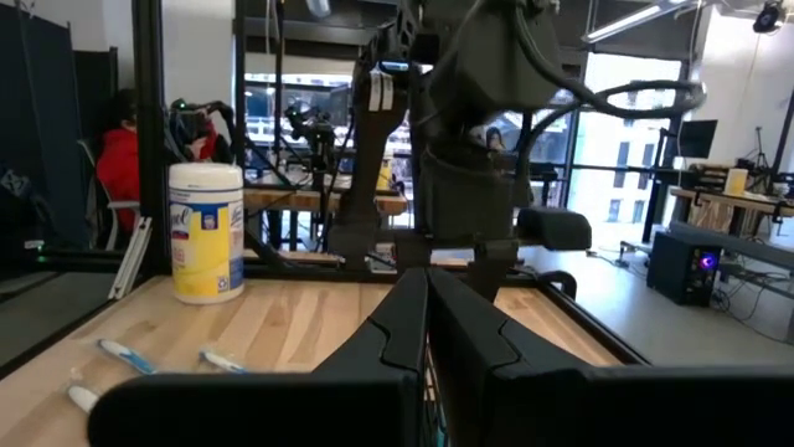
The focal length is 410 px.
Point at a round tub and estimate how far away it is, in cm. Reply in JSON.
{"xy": [206, 232], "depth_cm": 59.6}
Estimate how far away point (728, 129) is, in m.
4.381
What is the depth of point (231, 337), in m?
0.532
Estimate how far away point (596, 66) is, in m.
4.678
